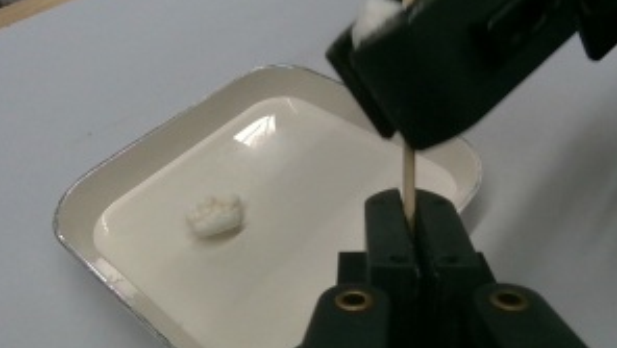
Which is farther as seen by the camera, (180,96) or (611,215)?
(180,96)

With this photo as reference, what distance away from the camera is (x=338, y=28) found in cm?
33.3

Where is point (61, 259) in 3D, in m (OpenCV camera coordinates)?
(-0.110, 0.039, 0.213)

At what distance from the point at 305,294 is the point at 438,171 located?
9.0cm

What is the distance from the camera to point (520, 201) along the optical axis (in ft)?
0.664

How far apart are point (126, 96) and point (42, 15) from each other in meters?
0.153

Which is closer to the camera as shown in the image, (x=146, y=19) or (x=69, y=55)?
(x=69, y=55)

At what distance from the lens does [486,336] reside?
5.9 cm

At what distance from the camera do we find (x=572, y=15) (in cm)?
8.4

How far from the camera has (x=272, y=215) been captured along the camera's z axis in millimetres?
212

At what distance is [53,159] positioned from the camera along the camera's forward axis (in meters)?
0.264

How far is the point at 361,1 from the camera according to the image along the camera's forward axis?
360 millimetres

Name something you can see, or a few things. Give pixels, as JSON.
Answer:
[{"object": "thin wooden skewer", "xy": [409, 165]}]

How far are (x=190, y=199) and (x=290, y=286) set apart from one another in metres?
0.073

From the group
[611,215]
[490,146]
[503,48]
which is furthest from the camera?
[490,146]

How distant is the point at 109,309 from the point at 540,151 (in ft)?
0.705

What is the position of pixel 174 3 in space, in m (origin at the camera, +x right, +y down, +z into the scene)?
(-0.106, -0.137, 0.387)

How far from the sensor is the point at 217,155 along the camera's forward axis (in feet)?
0.808
